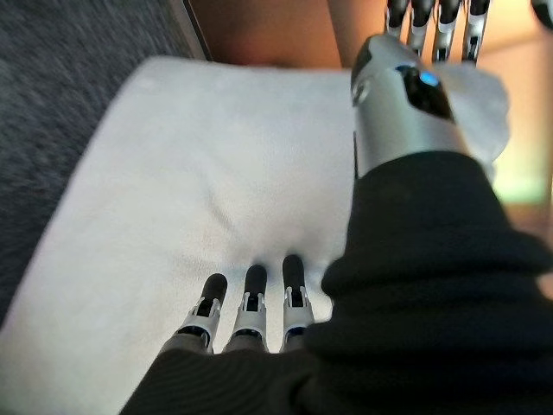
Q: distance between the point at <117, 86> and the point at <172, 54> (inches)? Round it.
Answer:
about 4in
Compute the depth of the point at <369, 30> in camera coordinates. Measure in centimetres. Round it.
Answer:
about 61cm
